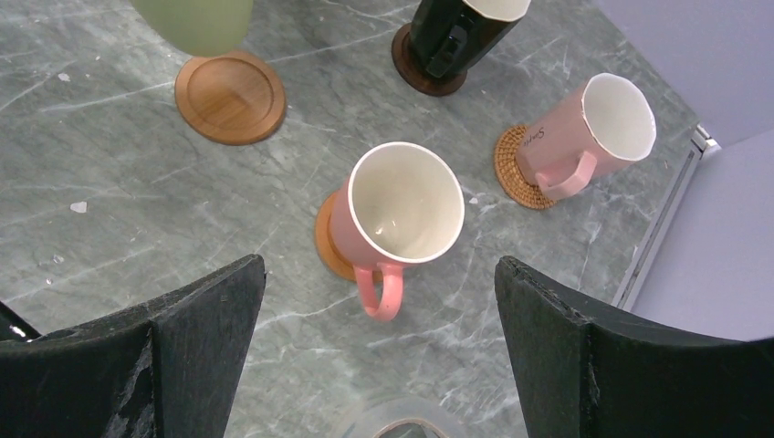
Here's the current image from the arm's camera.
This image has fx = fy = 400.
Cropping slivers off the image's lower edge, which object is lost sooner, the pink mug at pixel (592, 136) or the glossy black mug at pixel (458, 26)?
the pink mug
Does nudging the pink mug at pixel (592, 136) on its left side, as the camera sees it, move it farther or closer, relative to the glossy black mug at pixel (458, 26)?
farther
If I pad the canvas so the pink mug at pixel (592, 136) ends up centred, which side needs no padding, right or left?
left
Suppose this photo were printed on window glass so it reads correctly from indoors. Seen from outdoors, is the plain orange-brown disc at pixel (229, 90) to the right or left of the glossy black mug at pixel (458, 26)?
right
